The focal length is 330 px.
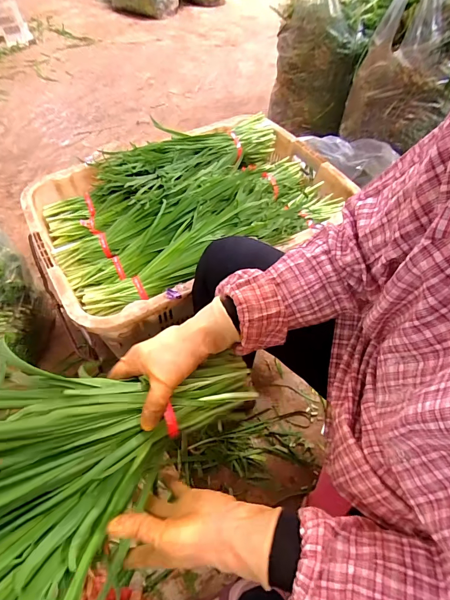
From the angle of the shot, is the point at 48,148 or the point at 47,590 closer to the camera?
the point at 47,590

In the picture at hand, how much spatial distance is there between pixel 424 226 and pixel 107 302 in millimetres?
500

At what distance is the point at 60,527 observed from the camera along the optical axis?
31.5 cm

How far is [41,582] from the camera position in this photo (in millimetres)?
299

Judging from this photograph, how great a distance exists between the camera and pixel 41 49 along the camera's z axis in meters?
1.971

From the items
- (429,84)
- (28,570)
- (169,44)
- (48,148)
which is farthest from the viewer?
(169,44)

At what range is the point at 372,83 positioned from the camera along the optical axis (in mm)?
949

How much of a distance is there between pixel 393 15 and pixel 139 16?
6.304 ft

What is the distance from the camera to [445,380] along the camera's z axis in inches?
8.68

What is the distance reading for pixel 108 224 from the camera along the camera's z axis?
0.731m

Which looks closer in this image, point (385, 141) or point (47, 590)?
point (47, 590)

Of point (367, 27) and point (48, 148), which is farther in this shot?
point (48, 148)

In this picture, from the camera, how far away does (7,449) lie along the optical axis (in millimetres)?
298

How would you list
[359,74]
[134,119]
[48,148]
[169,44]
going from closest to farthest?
[359,74] < [48,148] < [134,119] < [169,44]

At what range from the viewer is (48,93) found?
5.499ft

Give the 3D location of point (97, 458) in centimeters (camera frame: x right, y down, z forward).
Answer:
(-13.5, 16.7, 33.2)

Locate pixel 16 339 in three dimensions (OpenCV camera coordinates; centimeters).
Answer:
(-50.3, 9.8, 76.3)

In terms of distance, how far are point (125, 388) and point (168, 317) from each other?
0.299 m

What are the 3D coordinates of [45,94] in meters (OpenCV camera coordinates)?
(-0.928, -1.054, 1.682)

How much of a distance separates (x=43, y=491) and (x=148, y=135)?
1586 millimetres

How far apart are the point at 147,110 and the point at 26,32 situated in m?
1.131

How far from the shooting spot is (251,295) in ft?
1.243

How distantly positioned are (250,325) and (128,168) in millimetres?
557
